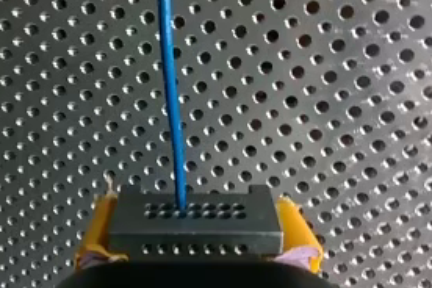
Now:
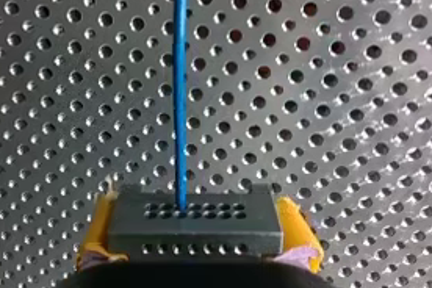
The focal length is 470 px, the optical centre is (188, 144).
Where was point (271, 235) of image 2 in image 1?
on the gripper
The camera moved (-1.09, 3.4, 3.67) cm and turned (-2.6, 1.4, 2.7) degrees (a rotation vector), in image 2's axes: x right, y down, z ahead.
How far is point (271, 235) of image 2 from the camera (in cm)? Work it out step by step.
Same point in image 1: it moves with the camera, so can't triangulate
Estimated depth: about 10.3 cm
